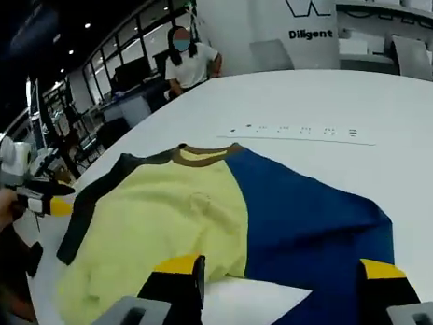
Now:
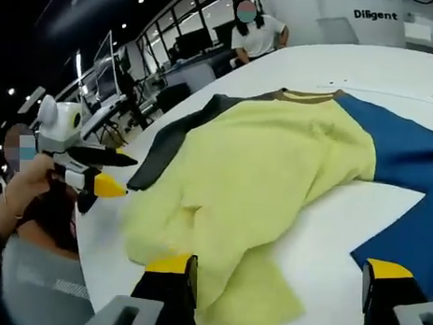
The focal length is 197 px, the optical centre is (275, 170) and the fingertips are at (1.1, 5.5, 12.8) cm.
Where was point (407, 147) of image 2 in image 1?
[294, 225]
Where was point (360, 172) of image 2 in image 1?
[228, 268]
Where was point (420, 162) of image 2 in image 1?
[309, 247]
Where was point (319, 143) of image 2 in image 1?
[196, 225]
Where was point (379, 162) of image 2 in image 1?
[252, 254]
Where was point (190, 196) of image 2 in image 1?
[95, 281]
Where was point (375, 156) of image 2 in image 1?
[247, 245]
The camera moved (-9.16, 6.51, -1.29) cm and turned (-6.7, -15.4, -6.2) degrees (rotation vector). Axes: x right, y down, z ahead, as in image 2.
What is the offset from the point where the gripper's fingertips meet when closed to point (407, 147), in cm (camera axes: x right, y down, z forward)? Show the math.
Match in image 1: (294, 225)
Lens distortion: too large to triangulate
Depth by eye ≈ 19.4 cm
Right of the camera ≈ 15.6 cm
Down from the camera ≈ -2.7 cm
From the fingertips = (right, down, depth) - fingertips = (15.6, -2.7, 19.4) - (1.1, 5.5, 12.8) = (14.5, -8.2, 6.6) cm
Would the fingertips close on that exact spot? no
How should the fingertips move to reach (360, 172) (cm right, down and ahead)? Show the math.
Match in image 1: (228, 268)
Lens distortion: too large to triangulate
Depth by eye ≈ 18.5 cm
Right of the camera ≈ 8.6 cm
Down from the camera ≈ 0.2 cm
From the fingertips = (right, down, depth) - fingertips = (8.6, 0.2, 18.5) - (1.1, 5.5, 12.8) = (7.5, -5.3, 5.7) cm
Would the fingertips close on that exact spot? no
